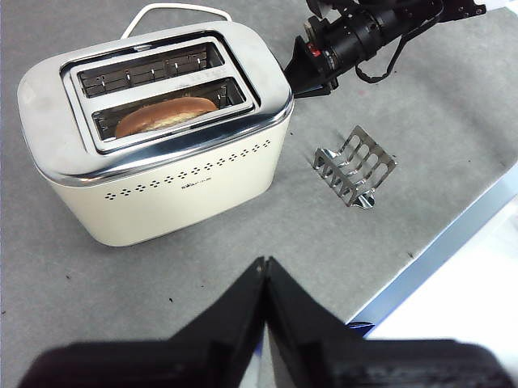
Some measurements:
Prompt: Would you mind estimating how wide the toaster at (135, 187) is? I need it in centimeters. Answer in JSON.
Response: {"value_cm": 23.7}

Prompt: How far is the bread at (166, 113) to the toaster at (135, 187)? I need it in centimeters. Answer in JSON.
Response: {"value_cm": 7.2}

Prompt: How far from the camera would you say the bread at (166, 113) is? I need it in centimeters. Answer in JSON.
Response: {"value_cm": 32.7}

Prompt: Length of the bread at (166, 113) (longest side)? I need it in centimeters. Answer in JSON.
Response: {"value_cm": 8.9}

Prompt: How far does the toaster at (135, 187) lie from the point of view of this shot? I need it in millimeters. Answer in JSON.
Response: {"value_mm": 332}

